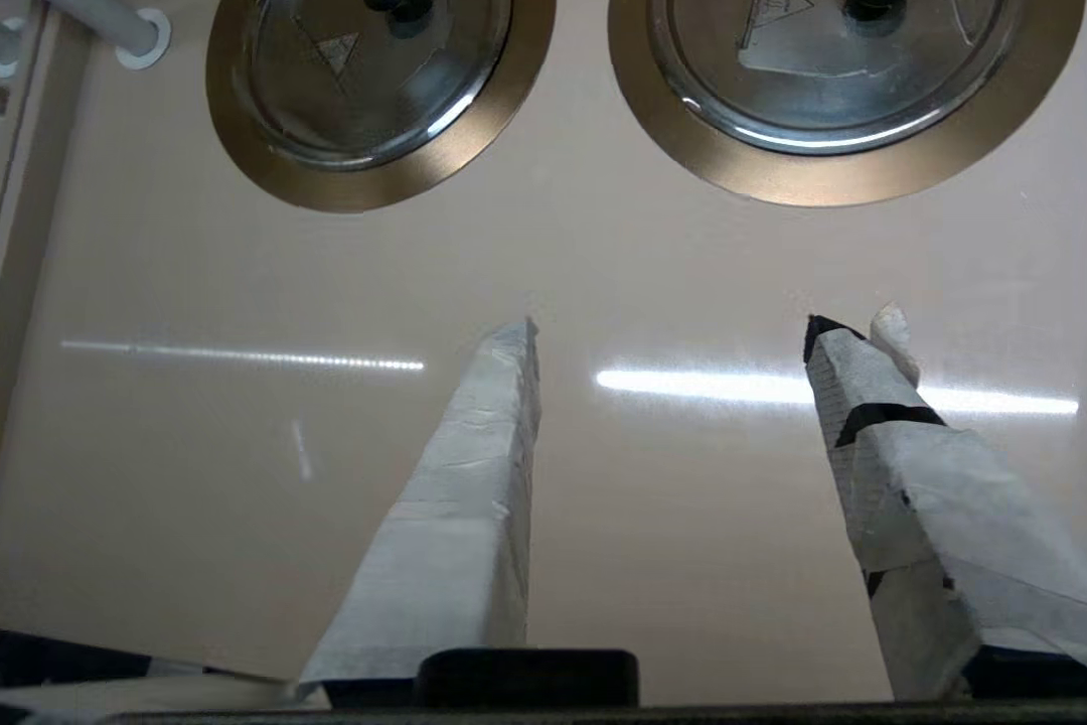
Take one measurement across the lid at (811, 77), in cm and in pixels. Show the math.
True size: about 21.0 cm
Edges: (665, 77), (987, 77)
Size in the image = 987 - 665 = 322 px
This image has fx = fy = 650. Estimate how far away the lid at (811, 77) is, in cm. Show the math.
Distance = focal length * true size / size in the image = 650 * 21.0 / 322 = 42.4 cm
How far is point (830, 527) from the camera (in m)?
0.384
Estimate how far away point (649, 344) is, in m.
0.438
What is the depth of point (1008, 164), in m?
0.404
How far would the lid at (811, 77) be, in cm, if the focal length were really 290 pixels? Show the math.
Distance = focal length * true size / size in the image = 290 * 21.0 / 322 = 18.9 cm
